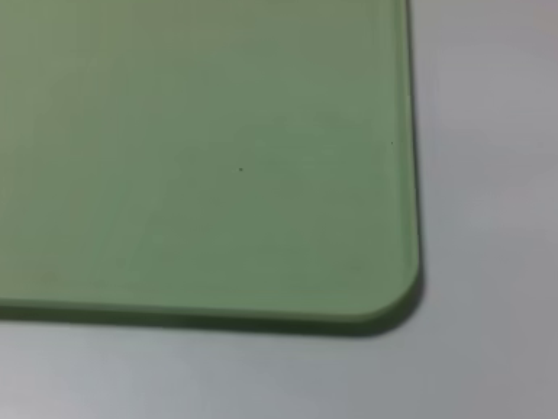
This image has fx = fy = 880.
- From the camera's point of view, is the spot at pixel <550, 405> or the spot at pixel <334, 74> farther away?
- The spot at pixel <334, 74>.
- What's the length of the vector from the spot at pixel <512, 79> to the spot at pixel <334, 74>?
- About 10cm.
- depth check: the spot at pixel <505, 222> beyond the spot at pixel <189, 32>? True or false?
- False.
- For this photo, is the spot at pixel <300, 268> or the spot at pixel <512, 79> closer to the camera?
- The spot at pixel <300, 268>.
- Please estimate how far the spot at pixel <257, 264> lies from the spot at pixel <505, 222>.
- About 12cm.
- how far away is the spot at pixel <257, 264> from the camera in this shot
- About 41cm.
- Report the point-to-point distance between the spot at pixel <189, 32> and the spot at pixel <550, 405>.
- About 27cm.
